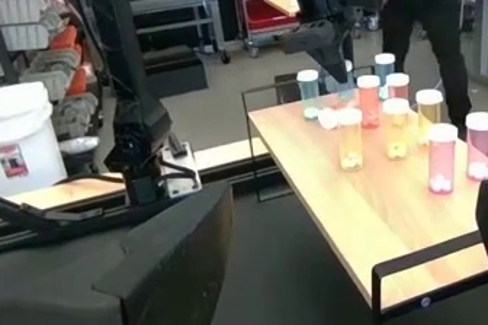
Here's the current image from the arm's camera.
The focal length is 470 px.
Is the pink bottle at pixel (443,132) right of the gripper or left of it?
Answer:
right
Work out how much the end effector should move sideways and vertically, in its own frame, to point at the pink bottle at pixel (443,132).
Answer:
right 4.3 inches, down 4.0 inches
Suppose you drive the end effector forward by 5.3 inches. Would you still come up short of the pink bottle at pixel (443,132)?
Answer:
yes
